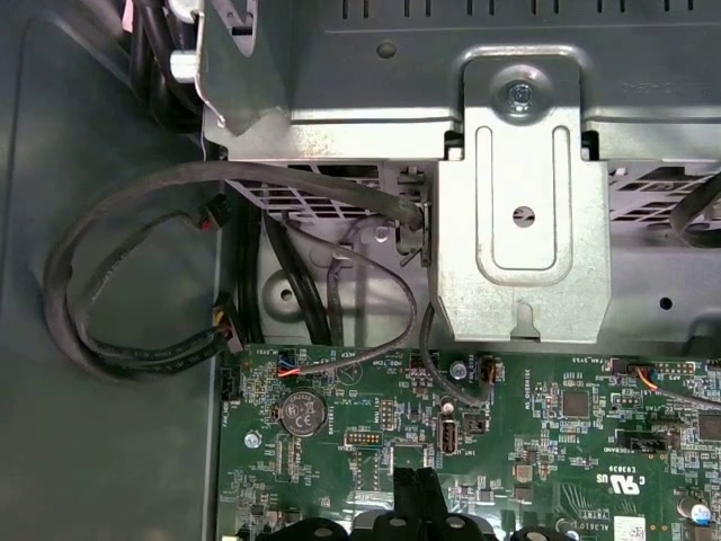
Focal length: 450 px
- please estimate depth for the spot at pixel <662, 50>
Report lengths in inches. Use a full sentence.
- The spot at pixel <662, 50> has a depth from the camera of 5 inches.
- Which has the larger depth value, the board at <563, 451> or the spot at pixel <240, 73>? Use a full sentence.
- When the board at <563, 451> and the spot at pixel <240, 73> are compared by camera distance, the farther is the board at <563, 451>.
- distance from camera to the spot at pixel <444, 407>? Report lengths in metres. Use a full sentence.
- The distance between the lens and the spot at pixel <444, 407> is 0.19 metres.
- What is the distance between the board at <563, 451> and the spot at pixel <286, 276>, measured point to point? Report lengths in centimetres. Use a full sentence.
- The segment joining the board at <563, 451> and the spot at pixel <286, 276> has a length of 15 centimetres.
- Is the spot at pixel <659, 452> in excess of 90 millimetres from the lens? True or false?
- true
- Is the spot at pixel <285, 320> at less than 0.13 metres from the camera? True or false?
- false
